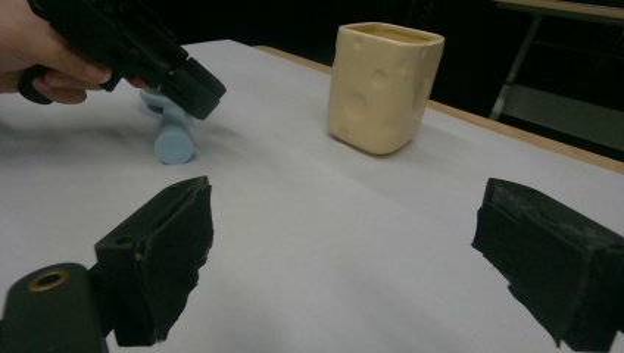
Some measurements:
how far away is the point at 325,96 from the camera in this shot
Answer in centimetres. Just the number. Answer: 45.7
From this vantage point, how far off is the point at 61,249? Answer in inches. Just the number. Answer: 7.7
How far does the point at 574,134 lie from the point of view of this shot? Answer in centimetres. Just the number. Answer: 148.6
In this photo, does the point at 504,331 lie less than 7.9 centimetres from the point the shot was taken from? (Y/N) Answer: N
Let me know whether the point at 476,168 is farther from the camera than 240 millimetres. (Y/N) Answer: Y
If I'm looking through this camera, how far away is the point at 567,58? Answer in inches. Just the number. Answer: 56.3
